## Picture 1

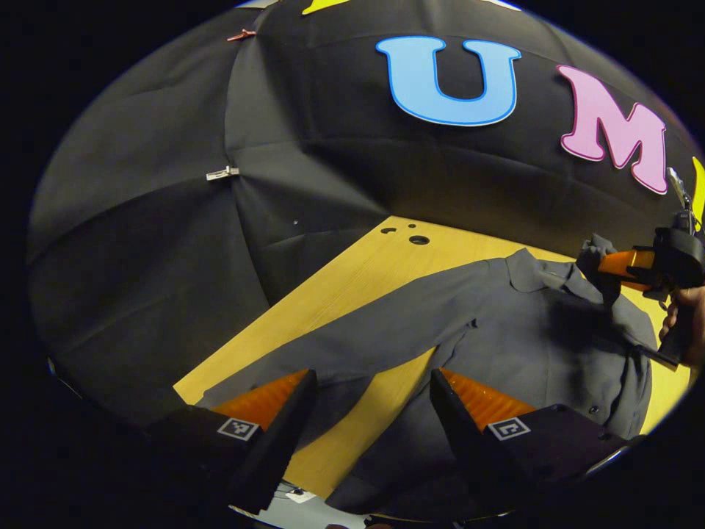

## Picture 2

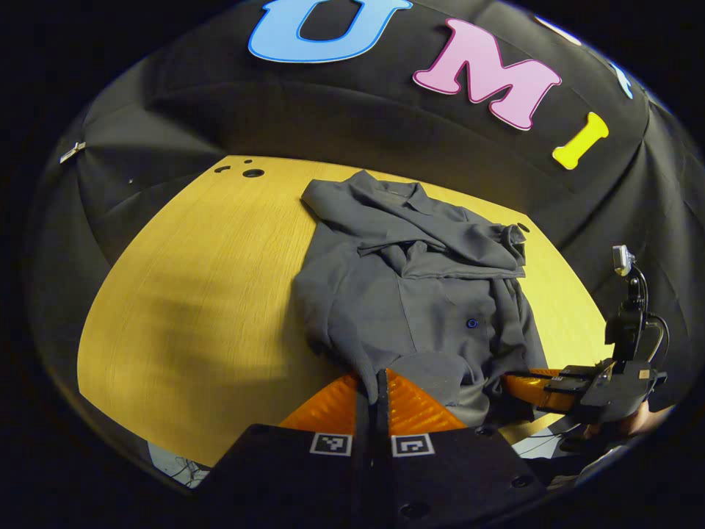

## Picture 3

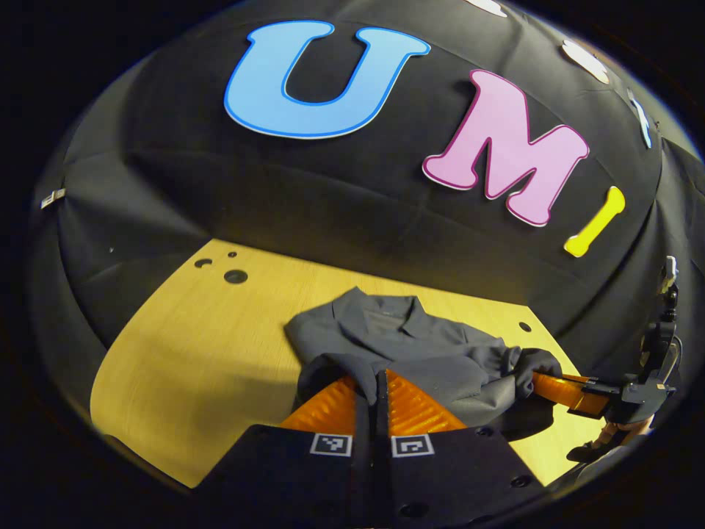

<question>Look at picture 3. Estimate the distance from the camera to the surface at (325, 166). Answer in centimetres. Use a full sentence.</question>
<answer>The surface at (325, 166) appears at a camera distance of 38.9 cm.</answer>
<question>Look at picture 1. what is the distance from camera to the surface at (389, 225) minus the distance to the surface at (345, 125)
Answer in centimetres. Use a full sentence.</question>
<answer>The extra depth of the surface at (389, 225) over the surface at (345, 125) is 13.4 cm.</answer>
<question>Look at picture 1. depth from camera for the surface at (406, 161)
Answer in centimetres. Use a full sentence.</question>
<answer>Seen from the camera, the surface at (406, 161) lies at a depth of 55.0 cm.</answer>
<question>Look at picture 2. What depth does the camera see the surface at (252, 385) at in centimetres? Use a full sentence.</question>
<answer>The surface at (252, 385) is at a depth of 18.1 cm.</answer>
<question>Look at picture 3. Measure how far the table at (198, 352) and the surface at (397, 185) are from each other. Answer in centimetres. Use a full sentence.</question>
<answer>A straight line from the table at (198, 352) to the surface at (397, 185) would be 46.7 cm long.</answer>
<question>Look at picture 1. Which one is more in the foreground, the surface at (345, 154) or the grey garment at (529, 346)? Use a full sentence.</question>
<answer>For the surface at (345, 154) versus the grey garment at (529, 346), closer to the camera is the grey garment at (529, 346).</answer>
